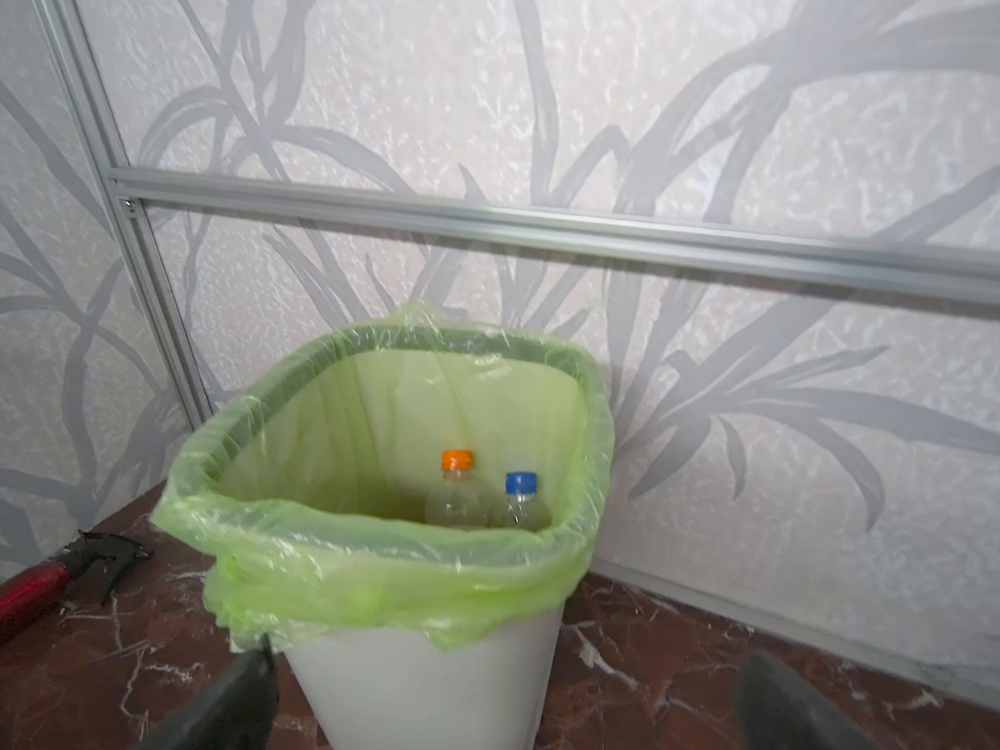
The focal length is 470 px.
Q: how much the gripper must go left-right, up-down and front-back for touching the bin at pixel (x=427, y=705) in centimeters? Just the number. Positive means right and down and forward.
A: [-4.5, 22.3, 13.5]
